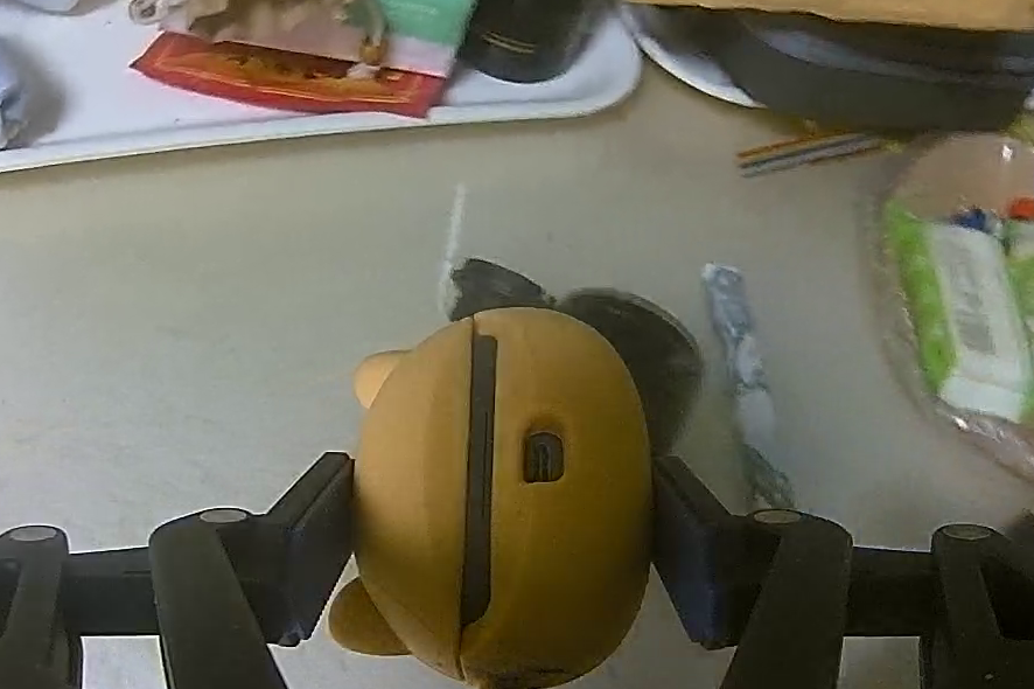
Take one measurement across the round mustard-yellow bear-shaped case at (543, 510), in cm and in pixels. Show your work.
Physical span ≈ 4.7 cm
Edges: (354, 489), (650, 522)
Span in pixels = sqrt((650 - 354)^2 + (522 - 489)^2) = 298 px
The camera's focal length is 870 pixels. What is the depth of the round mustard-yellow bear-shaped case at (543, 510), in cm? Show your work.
Depth = focal length * physical span / span in pixels = 870 * 4.7 / 298 = 13.7 cm
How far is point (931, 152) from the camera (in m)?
0.41
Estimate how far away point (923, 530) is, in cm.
31.0
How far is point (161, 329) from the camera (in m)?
0.30
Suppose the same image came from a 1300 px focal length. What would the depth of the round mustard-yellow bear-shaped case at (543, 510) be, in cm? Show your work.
Depth = focal length * physical span / span in pixels = 1300 * 4.7 / 298 = 20.5 cm
